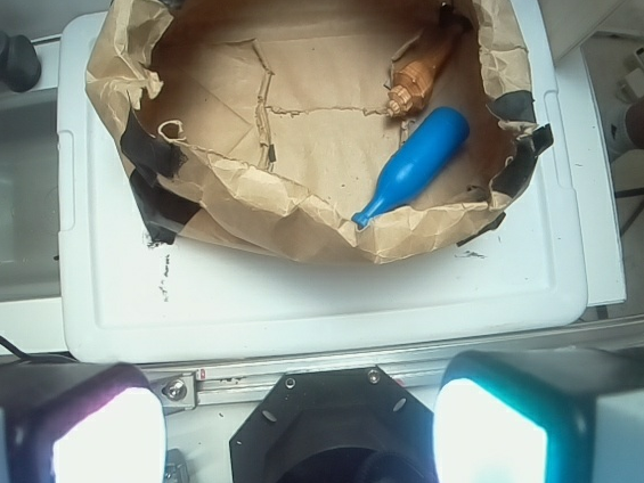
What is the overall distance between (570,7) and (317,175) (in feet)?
0.782

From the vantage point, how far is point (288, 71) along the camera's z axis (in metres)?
0.305

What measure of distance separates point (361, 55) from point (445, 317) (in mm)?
220

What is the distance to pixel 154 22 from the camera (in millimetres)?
208

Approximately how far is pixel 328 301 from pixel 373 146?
0.126 meters

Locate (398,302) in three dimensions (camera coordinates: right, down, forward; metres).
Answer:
(0.059, 0.047, 0.292)

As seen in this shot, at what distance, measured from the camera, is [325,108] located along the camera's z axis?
30.4cm

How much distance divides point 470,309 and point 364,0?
0.259m

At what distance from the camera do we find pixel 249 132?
0.296 m

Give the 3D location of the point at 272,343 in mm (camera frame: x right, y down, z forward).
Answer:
(-37, 78, 283)

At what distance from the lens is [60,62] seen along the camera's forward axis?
0.996 feet

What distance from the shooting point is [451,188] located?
0.953ft

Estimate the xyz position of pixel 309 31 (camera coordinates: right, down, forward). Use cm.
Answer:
(-1.0, -17.4, 30.9)

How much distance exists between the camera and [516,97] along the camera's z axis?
203mm

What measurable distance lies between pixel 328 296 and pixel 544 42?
283mm

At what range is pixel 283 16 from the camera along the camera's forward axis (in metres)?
0.306

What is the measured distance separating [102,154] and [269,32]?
171 mm

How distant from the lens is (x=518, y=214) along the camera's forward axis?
30.8cm
